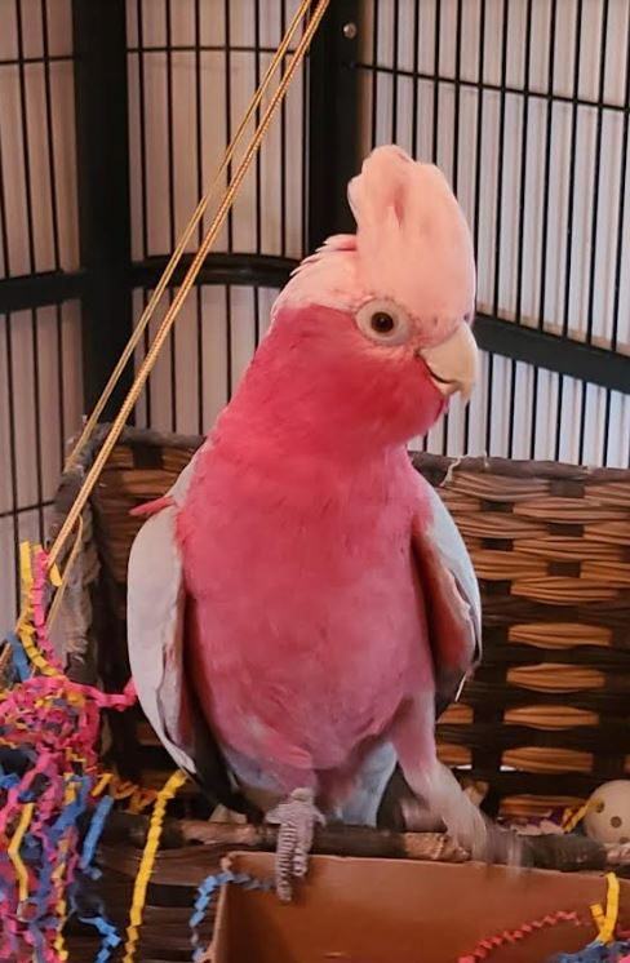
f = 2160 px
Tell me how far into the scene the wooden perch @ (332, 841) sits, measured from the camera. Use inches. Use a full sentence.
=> From the viewpoint of this photo, the wooden perch @ (332, 841) is 31 inches away.
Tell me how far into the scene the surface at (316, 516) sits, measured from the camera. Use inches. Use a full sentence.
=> From the viewpoint of this photo, the surface at (316, 516) is 32 inches away.
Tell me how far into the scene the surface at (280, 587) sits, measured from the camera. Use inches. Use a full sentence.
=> From the viewpoint of this photo, the surface at (280, 587) is 32 inches away.
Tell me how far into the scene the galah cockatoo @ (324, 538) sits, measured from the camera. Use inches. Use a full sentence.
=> From the viewpoint of this photo, the galah cockatoo @ (324, 538) is 32 inches away.
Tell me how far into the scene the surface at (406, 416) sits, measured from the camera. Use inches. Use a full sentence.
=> From the viewpoint of this photo, the surface at (406, 416) is 31 inches away.
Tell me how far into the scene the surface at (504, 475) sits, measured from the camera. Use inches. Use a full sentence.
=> From the viewpoint of this photo, the surface at (504, 475) is 43 inches away.
